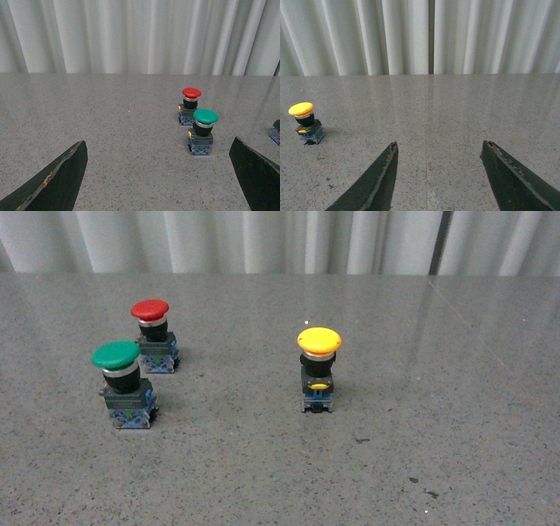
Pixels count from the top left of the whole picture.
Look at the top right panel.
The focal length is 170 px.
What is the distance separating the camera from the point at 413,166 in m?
0.288

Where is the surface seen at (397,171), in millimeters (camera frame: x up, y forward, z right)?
(-103, 280, -36)

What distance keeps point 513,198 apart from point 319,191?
0.892ft

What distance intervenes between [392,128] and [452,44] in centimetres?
42.6

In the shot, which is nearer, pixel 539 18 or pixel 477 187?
pixel 477 187

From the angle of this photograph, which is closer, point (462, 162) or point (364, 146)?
point (462, 162)

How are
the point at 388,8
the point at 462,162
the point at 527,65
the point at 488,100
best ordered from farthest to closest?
the point at 527,65 → the point at 388,8 → the point at 488,100 → the point at 462,162

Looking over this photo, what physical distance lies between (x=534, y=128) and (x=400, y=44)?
1.641 ft

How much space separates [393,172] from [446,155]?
23.3cm

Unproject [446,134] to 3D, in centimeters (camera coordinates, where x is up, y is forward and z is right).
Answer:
(-5.5, 35.7, 5.4)

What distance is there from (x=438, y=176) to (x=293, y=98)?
47.8 cm

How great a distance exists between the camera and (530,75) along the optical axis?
65.1 cm

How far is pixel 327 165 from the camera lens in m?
0.290

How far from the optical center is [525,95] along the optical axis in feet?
1.659

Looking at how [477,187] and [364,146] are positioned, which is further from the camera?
[364,146]

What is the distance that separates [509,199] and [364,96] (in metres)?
0.483

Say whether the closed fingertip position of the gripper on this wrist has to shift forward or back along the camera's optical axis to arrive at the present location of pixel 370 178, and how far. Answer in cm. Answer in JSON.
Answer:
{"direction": "back", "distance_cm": 3.1}

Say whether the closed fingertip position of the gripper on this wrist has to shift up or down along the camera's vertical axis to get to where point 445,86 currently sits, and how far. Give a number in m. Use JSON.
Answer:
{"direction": "up", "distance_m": 0.089}

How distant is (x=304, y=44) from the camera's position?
2.023ft

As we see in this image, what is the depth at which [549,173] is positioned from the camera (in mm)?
276

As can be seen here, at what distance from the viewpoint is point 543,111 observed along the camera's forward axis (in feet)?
1.424

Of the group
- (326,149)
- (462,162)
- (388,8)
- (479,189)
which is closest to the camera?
(479,189)

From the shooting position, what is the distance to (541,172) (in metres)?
0.278

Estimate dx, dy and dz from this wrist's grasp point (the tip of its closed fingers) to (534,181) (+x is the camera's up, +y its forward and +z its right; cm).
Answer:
(-0.6, -3.4, 3.6)

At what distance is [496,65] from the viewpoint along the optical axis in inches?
26.32

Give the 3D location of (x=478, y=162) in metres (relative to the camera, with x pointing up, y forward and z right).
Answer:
(-0.093, 0.294, 0.099)

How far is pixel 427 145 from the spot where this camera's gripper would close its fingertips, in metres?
0.235
